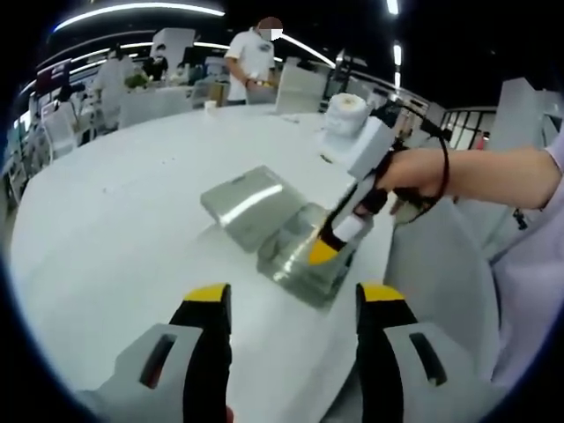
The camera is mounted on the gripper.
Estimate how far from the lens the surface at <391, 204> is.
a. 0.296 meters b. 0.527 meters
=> b
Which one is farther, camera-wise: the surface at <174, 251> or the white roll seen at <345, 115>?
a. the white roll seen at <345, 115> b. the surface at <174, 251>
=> b
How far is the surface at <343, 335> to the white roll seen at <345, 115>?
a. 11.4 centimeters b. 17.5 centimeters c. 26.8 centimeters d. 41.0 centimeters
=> c
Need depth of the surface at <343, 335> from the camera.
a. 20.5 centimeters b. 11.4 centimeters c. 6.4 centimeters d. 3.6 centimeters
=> a
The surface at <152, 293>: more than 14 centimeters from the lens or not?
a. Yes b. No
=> a
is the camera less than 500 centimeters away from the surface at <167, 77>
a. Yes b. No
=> a
